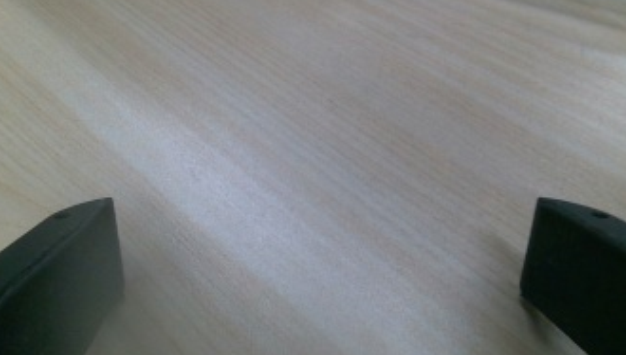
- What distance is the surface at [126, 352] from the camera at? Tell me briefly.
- 0.087 meters from the camera.
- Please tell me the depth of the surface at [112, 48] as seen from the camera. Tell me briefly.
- Around 0.127 meters.
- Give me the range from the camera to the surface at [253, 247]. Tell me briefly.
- Roughly 0.100 meters.
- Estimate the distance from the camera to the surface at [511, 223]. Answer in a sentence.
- The depth is 0.107 meters.
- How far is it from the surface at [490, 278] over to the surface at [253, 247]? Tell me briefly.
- Just about 0.057 meters.
